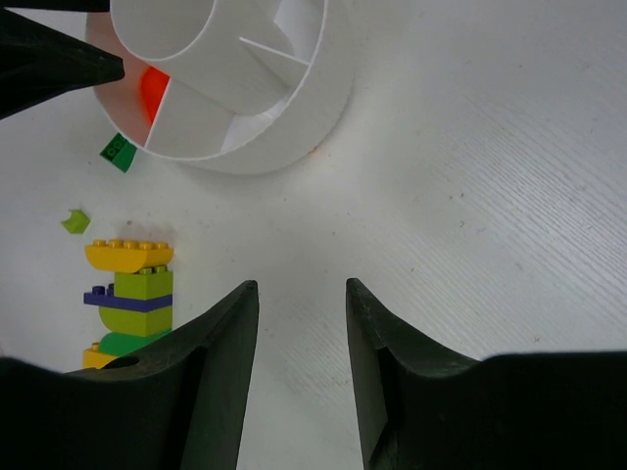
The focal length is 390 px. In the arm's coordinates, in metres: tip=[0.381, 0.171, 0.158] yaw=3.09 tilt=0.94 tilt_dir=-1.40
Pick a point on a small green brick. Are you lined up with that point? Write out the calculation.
Small green brick: pixel (114, 343)
Where the gripper would land, going straight down: (362, 270)
Offset right in the picture ~ -0.195 m
Offset up in the picture ~ -0.057 m
Picture right, in the arm's axes = (cos(yaw), sin(yaw)) = (cos(3.09), sin(3.09)) = (-0.999, 0.052)
Picture up, in the arm's axes = (-sin(yaw), cos(yaw)) = (-0.052, -0.999)
Move = offset right * picture right + offset up * picture up = -0.195 * (-0.999, 0.052) + (-0.057) * (-0.052, -0.999) = (0.198, 0.047) m
New position = tip + move = (0.381, 0.171) + (0.198, 0.047) = (0.579, 0.218) m
Length of the move = sqrt(0.198**2 + 0.047**2) = 0.204 m
Lined up (within 0.02 m)? 0.204 >= 0.02, so no
